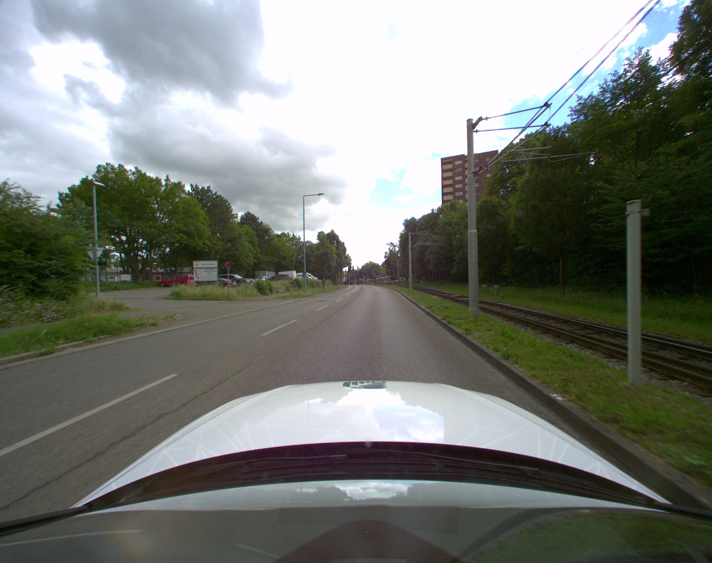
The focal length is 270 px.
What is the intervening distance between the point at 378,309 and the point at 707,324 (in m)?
11.0

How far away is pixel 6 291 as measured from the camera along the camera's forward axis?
9.51 metres

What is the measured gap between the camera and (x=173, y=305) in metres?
17.1

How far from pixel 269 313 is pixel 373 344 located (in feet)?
27.2

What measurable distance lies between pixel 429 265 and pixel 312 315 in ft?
134

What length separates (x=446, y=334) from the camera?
23.9 feet

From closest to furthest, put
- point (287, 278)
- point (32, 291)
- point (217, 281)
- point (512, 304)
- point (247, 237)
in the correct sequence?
1. point (32, 291)
2. point (512, 304)
3. point (217, 281)
4. point (287, 278)
5. point (247, 237)

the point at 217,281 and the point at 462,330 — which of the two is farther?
the point at 217,281

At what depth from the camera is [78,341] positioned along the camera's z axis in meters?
6.51

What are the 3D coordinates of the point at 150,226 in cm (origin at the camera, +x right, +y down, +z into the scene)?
(-2380, -592, 3012)

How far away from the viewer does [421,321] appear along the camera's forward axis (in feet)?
31.1

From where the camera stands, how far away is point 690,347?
553cm

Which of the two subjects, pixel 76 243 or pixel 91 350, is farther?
pixel 76 243

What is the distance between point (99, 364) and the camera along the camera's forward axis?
504 cm

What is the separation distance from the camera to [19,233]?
9406 mm

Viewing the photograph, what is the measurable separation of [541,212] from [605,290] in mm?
8077

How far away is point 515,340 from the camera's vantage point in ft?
18.7

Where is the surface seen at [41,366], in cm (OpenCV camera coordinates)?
(-594, 158, 496)

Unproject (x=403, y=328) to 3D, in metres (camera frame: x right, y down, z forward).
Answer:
(1.31, 1.48, 8.25)

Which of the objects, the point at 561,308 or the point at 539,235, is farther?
the point at 539,235

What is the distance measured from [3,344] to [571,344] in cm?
1295

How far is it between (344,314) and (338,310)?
2.00 metres

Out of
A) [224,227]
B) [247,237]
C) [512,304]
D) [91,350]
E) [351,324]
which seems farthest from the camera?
[247,237]
